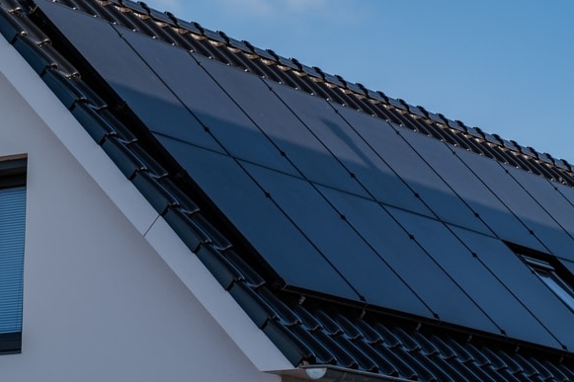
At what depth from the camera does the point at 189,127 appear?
11390 mm

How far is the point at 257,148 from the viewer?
11921 mm

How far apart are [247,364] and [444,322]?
2.10 metres

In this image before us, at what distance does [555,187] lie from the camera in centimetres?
1764

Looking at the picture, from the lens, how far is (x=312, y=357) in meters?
9.30

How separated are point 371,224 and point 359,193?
0.46 meters

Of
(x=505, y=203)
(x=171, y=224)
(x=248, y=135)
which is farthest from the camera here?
(x=505, y=203)

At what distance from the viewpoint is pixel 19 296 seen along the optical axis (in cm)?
1113

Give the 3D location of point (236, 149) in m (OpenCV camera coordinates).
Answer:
(-0.37, -0.30, 11.60)

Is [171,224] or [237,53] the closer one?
[171,224]

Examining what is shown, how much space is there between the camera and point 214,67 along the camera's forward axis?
42.9ft

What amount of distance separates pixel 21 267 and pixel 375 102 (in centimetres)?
530

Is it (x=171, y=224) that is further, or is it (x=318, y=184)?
(x=318, y=184)

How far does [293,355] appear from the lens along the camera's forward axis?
930 cm

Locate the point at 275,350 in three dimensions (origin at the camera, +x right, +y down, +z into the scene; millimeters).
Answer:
(-71, 955, 9405)

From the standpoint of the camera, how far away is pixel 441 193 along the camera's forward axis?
1407 centimetres

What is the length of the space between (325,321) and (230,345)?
2.25 ft

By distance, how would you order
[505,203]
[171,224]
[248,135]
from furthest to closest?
[505,203] > [248,135] > [171,224]

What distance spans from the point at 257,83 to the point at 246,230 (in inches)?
131

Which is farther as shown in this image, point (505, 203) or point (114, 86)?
point (505, 203)

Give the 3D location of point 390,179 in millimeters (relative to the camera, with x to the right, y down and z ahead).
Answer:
(885, -101, 13434)

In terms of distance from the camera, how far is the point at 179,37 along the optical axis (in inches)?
523

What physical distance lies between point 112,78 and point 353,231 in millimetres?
2124
